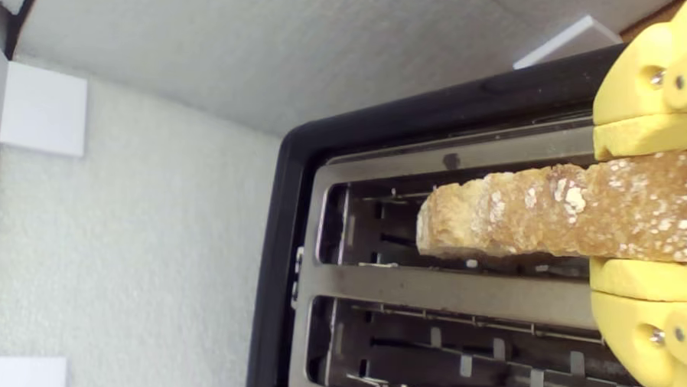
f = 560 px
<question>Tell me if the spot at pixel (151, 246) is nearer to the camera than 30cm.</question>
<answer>nope</answer>
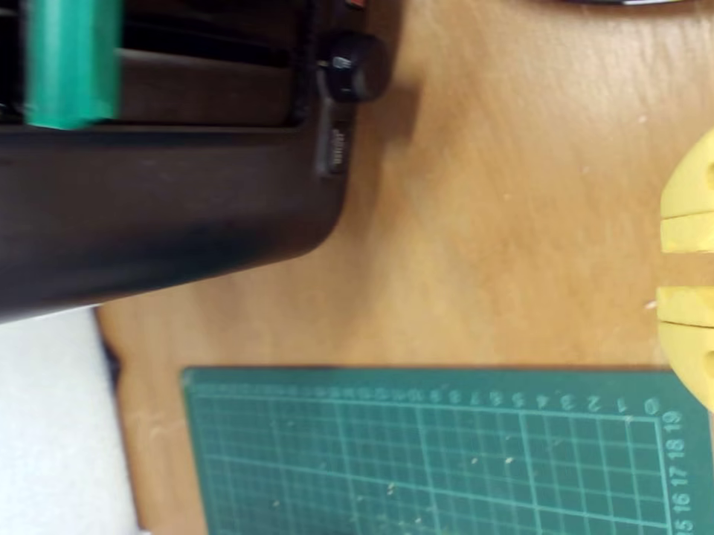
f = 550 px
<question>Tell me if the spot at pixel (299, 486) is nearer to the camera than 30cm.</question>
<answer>nope</answer>
